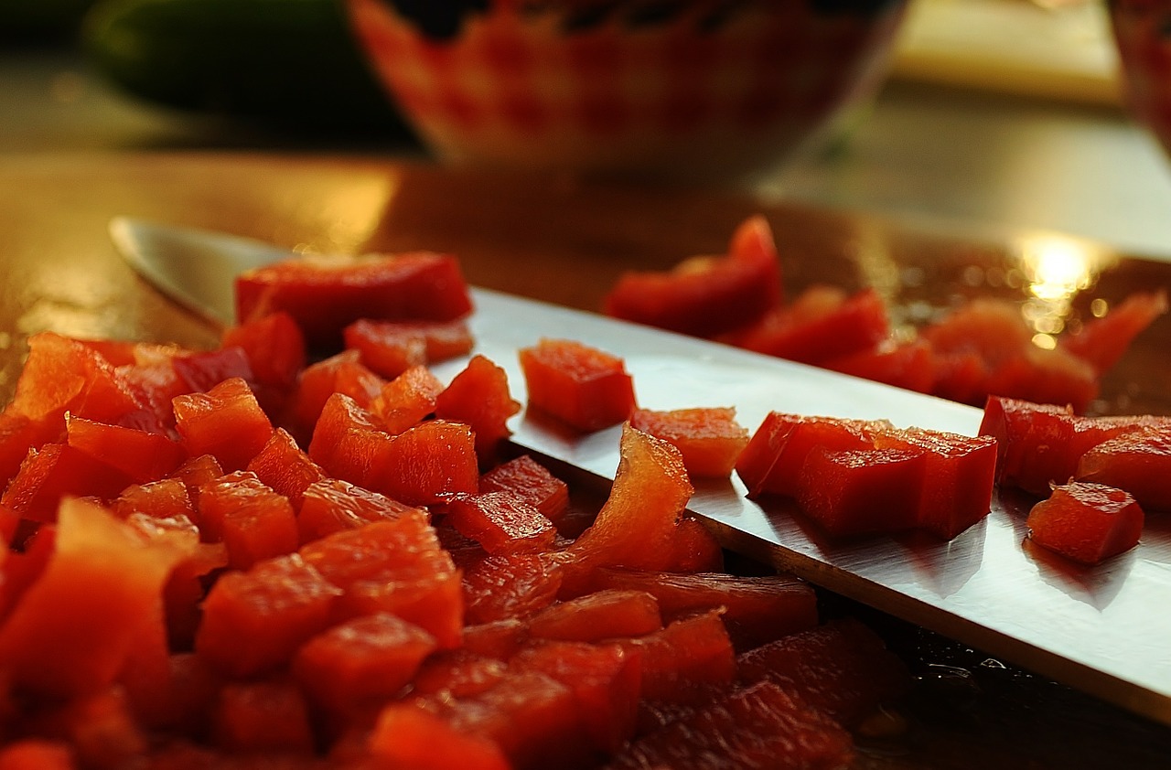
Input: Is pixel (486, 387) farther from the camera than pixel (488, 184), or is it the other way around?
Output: pixel (488, 184)
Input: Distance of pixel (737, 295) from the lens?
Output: 259 mm
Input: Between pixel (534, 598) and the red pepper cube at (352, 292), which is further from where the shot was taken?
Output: the red pepper cube at (352, 292)
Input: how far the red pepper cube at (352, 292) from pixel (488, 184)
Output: 85 mm
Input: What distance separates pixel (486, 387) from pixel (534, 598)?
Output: 33 mm
